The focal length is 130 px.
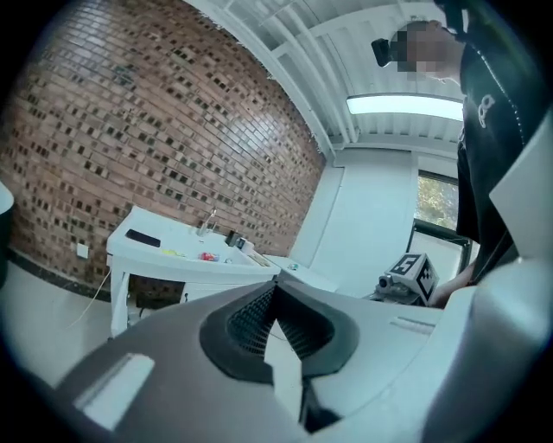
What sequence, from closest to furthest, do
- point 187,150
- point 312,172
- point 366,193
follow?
point 187,150, point 366,193, point 312,172

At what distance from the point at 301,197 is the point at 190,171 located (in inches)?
54.83

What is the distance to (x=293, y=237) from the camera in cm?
191.7

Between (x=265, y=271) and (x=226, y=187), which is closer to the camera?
(x=265, y=271)

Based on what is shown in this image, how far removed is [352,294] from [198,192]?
183.4 cm

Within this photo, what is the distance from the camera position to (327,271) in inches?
60.24

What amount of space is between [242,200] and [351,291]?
5.060ft

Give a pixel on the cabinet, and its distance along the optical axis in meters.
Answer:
[172, 265], 0.434 meters

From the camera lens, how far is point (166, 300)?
2.319ft

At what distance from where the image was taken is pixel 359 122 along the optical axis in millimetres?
1454

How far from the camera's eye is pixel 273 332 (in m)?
1.15

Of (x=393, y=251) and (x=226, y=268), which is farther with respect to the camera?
(x=393, y=251)

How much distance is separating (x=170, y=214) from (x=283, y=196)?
3.793 ft

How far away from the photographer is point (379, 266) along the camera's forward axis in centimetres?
117.2

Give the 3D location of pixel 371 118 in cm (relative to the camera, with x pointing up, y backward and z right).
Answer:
(141.7, -130.4, 130.5)

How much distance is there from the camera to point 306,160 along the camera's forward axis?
5.433ft

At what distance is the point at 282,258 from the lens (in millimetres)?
1747

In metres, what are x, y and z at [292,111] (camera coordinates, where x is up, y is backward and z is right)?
(1.280, -1.256, 0.178)
